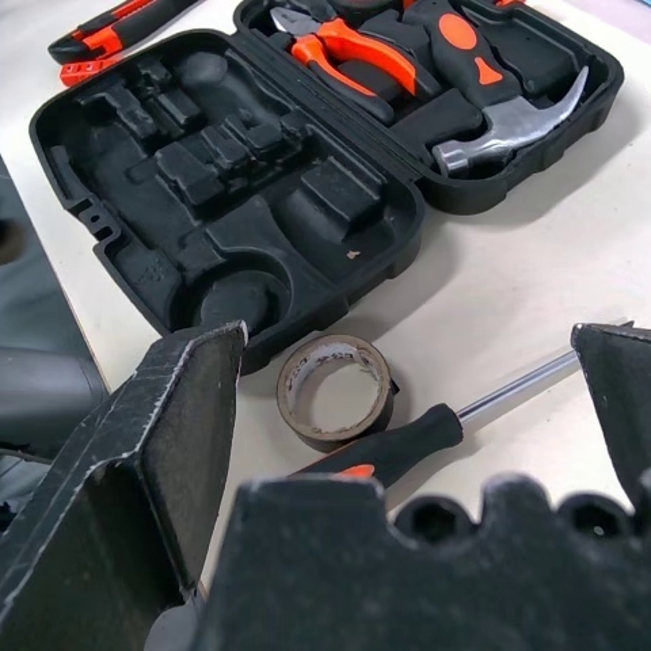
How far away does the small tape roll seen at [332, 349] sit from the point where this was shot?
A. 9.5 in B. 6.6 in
A
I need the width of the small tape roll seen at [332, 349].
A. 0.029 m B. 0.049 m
B
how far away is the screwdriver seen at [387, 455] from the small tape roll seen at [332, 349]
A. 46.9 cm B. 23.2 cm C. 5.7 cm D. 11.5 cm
C
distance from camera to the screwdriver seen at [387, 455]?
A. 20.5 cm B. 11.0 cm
A
